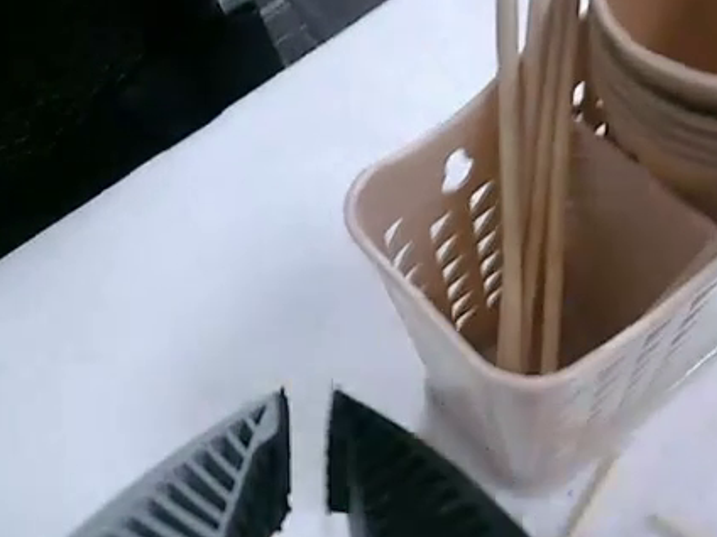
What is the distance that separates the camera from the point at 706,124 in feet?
0.554

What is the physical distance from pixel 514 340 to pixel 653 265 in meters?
0.049

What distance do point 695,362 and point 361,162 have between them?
0.596ft

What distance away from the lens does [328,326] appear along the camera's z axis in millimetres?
355

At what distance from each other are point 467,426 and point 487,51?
0.686ft

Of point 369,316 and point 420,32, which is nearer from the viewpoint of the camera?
point 369,316

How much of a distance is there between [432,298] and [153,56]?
0.502 m

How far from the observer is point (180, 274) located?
384 mm

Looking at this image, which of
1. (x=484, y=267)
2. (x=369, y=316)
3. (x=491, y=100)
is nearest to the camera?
(x=491, y=100)

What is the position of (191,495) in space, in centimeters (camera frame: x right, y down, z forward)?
(-2.2, 3.0, 10.0)

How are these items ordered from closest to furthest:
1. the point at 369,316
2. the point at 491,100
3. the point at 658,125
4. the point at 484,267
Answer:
the point at 658,125 → the point at 491,100 → the point at 484,267 → the point at 369,316

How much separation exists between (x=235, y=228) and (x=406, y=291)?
22.3 centimetres

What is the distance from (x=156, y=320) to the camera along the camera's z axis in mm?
375

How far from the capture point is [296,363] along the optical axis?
350 millimetres

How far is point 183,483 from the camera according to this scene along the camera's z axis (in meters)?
0.102

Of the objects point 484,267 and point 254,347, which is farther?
point 254,347

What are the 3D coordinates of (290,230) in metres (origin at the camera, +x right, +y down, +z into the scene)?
(-0.034, -0.019, 0.382)

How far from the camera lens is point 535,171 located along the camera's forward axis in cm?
21.8

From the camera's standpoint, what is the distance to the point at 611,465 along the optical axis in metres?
0.305

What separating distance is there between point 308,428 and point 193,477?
9.29 inches

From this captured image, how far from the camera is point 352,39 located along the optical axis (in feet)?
1.415

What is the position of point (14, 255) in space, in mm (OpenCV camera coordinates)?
(-187, -7, 410)

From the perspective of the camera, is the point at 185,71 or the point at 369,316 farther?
the point at 185,71
